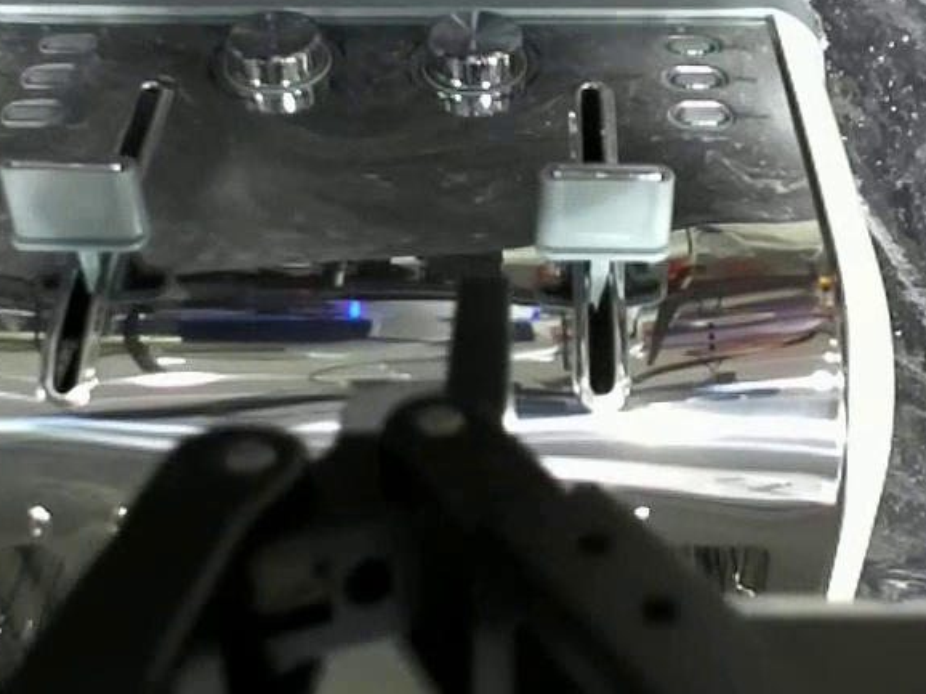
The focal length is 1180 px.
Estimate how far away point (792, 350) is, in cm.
28.2
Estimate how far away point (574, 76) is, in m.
0.338
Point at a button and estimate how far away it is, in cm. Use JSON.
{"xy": [702, 112], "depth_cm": 32.8}
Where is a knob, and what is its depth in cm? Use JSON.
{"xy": [475, 60], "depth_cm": 32.2}
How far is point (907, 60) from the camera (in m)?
0.406
